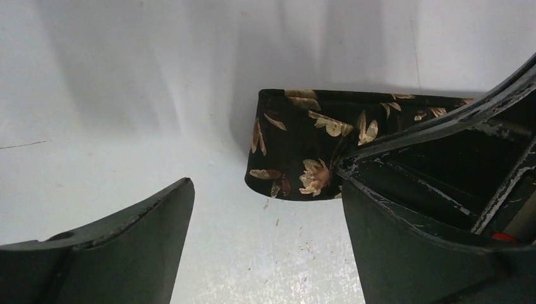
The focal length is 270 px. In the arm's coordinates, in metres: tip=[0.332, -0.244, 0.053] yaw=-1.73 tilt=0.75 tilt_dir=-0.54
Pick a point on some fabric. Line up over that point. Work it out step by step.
Fabric: at (306, 123)
Spot straight below the gripper: (259, 179)
Gap right in the picture ≈ 0.025 m
Gap up in the picture ≈ 0.032 m
Picture right, in the arm's axes = (cos(yaw), sin(yaw)) = (cos(-1.73), sin(-1.73)) = (-0.159, -0.987)
Picture up, in the arm's axes = (-sin(yaw), cos(yaw)) = (0.987, -0.159)
Move = gap right * picture right + gap up * picture up = 0.025 * (-0.159, -0.987) + 0.032 * (0.987, -0.159) = (0.028, -0.030) m
Goal = tip + move = (0.332, -0.244) + (0.028, -0.030) = (0.360, -0.274) m
Distance to move = sqrt(0.028^2 + (-0.030)^2) = 0.041 m
Lined up before moving (within 0.02 m)? 0.041 >= 0.02, so no
